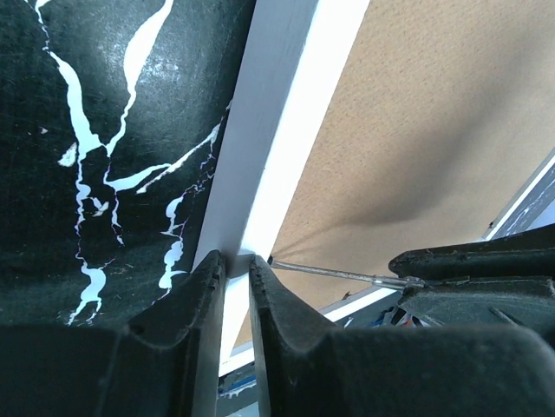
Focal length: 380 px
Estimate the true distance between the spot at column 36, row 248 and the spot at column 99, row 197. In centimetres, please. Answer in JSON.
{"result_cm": 2.6}

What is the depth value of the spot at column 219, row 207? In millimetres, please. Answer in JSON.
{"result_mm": 142}

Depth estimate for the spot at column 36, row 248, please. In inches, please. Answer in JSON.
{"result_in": 4.5}

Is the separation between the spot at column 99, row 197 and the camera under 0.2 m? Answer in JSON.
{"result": true}

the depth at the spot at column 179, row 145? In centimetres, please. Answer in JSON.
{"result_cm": 12.4}

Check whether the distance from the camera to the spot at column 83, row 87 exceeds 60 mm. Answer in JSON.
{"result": true}

